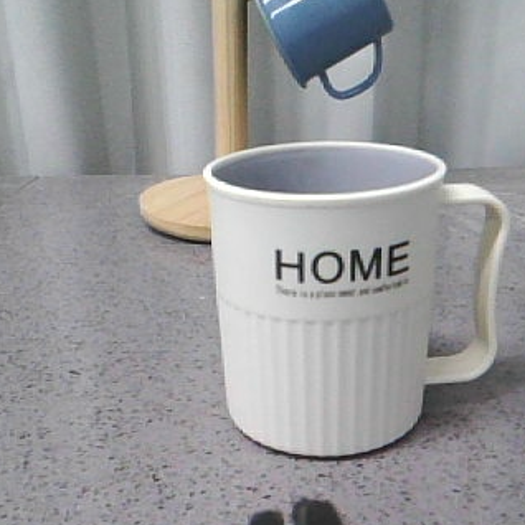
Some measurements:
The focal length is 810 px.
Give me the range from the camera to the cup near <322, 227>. 0.236 meters
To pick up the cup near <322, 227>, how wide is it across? 0.104 meters
